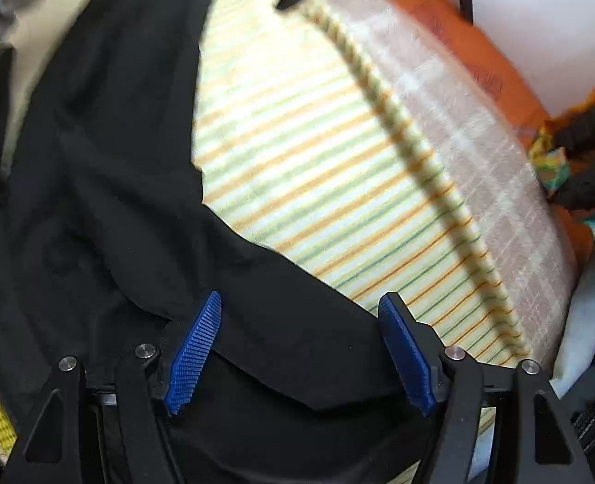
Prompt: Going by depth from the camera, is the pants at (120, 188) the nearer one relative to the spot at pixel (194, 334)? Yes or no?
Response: no

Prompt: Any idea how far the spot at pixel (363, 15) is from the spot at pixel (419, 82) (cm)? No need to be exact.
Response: approx 6 cm

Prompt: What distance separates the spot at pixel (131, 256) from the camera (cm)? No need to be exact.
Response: 12 cm or so.

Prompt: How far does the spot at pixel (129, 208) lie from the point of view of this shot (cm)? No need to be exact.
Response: Around 12 cm.

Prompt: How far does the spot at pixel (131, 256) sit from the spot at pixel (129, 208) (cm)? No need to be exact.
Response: ~2 cm

